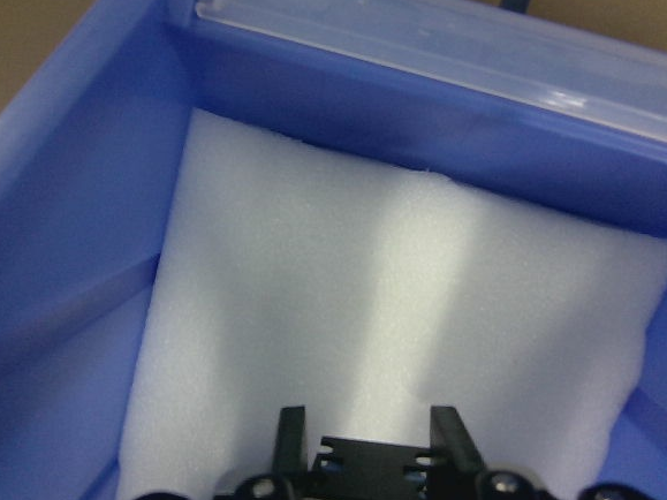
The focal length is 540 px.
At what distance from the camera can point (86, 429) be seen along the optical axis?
0.17 meters

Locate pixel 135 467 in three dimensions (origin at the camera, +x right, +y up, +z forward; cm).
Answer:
(-7.6, -8.4, 20.5)

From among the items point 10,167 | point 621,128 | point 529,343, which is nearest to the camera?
point 10,167

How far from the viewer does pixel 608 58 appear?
0.15 metres

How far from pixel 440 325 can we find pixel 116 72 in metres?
0.13

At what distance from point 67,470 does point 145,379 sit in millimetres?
42

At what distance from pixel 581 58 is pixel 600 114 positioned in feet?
0.07

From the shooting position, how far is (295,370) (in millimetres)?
196

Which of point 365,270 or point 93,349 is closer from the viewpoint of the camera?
point 93,349

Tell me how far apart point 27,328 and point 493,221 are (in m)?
0.14

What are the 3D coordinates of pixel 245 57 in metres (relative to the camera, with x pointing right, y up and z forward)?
(-0.024, 0.053, 0.146)

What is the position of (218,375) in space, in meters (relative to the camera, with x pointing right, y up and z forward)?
(-0.043, -0.046, 0.197)

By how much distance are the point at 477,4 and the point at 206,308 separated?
5.21 inches

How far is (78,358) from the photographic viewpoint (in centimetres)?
15.0

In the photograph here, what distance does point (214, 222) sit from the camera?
0.18 m

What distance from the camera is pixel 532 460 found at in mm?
199

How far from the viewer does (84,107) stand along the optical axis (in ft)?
0.38

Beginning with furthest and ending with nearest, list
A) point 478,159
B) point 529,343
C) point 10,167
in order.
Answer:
1. point 529,343
2. point 478,159
3. point 10,167

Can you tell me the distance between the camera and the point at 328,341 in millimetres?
194

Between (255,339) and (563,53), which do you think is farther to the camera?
(255,339)

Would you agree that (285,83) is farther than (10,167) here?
Yes

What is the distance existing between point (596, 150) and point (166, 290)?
0.14 m

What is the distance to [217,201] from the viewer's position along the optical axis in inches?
7.23
